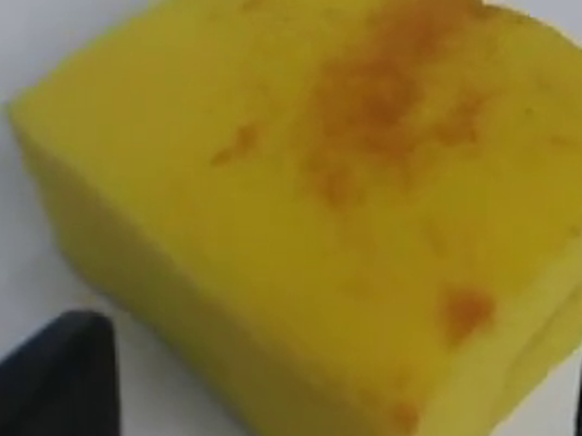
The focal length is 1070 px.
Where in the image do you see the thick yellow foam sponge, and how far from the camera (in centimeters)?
[342,168], 22.2 centimeters

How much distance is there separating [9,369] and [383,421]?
0.10 m

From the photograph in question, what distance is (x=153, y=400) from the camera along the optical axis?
264 mm

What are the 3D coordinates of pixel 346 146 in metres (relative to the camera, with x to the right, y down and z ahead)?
(0.012, -0.015, 0.225)

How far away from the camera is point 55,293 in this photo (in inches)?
11.09

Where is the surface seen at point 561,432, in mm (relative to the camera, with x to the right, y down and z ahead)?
(63, 50, 252)

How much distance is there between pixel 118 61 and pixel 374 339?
8.9cm

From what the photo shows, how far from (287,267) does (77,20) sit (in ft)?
0.52

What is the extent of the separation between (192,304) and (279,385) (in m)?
0.03

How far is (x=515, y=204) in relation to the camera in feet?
0.70

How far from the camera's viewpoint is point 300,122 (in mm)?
229

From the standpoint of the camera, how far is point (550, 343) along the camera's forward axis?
0.24 m

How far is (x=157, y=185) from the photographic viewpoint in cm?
22.3

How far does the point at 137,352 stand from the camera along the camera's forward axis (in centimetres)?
27.0

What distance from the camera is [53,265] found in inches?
11.27
